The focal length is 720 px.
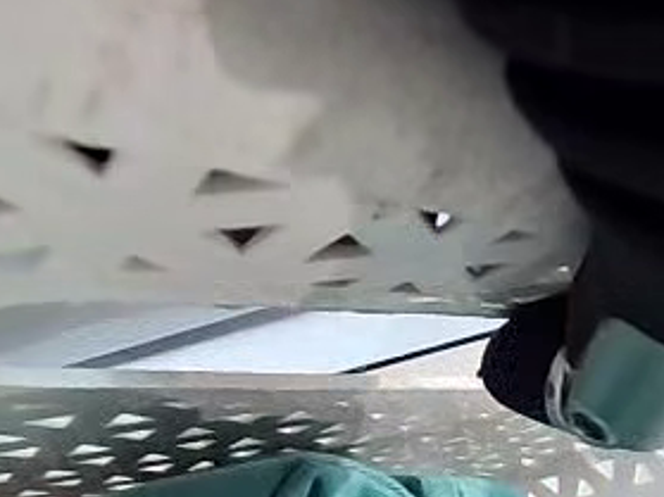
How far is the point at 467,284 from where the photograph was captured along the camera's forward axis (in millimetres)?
87

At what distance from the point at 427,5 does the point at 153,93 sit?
0.020 metres

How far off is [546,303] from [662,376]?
0.021 metres

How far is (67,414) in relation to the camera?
10.2cm

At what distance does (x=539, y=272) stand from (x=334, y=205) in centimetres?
3.5

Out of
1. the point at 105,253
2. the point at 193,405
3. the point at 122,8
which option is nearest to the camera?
the point at 122,8

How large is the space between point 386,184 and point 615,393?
0.041 m

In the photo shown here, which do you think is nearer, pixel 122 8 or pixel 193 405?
pixel 122 8

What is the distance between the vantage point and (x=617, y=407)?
8.3 cm

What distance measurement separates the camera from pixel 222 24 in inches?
1.88

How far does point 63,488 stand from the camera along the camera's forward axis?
0.134m

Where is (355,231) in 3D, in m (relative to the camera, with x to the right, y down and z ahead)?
(0.002, -0.001, 0.068)

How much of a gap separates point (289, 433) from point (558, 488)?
0.335 feet

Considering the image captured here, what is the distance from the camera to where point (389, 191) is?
0.213ft

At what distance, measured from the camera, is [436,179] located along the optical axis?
66 mm

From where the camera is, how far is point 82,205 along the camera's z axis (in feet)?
0.190

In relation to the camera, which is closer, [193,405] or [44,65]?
[44,65]

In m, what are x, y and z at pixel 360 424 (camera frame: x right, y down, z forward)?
(0.006, 0.036, 0.144)

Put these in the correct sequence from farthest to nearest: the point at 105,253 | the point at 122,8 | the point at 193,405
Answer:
1. the point at 193,405
2. the point at 105,253
3. the point at 122,8

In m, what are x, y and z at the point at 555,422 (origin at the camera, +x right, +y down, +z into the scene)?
(0.032, 0.025, 0.099)

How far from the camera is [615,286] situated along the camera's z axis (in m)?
0.074

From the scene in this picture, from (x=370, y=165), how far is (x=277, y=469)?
6.8 centimetres
